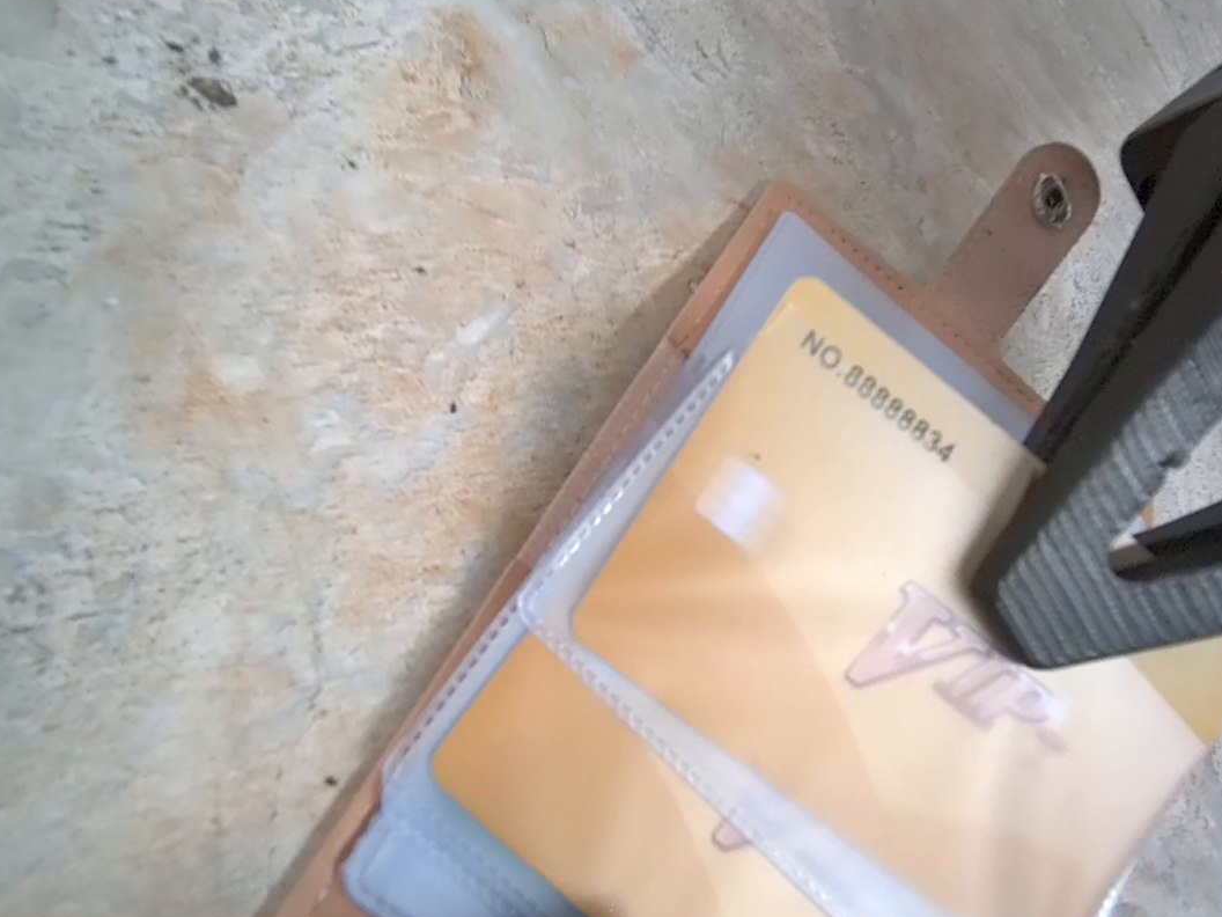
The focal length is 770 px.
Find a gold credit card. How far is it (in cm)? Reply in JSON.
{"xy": [775, 603], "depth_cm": 10.1}
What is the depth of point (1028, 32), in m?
0.244
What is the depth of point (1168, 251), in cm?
10.6
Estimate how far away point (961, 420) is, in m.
0.104
